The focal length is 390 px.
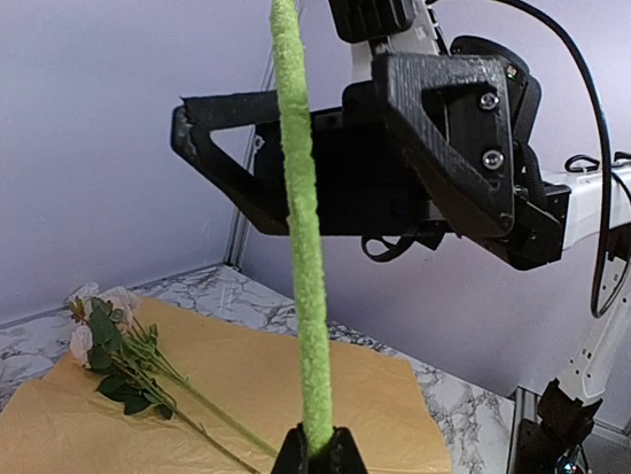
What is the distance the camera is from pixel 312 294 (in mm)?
88

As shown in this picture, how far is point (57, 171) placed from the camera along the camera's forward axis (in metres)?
0.500

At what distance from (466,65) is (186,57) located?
65.8 centimetres

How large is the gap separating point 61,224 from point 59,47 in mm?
275

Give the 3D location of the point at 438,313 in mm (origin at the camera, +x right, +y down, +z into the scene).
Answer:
(247, 153, 739)

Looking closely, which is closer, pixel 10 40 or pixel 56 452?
pixel 56 452

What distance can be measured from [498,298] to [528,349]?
12.2cm

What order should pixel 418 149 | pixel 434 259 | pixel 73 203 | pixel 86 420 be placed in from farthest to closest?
1. pixel 434 259
2. pixel 73 203
3. pixel 86 420
4. pixel 418 149

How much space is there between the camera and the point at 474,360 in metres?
0.713

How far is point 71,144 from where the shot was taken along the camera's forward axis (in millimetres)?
506

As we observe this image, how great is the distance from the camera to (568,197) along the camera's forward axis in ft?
0.800

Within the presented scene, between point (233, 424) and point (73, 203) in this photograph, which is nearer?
point (233, 424)

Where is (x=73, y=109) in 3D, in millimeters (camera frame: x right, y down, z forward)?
(-366, -194, 488)

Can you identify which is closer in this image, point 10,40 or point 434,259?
point 10,40

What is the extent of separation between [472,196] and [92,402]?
478 millimetres

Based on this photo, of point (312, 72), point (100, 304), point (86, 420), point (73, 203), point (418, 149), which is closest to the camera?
point (418, 149)

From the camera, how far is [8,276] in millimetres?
466

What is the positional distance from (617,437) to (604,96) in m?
0.644

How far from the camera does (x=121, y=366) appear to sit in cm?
44.6

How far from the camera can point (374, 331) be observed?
81.5cm

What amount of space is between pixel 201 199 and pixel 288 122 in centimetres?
76.0

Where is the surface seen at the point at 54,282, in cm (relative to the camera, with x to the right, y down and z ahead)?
(-43.9, 7.6, 54.7)

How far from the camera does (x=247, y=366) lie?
0.558 metres
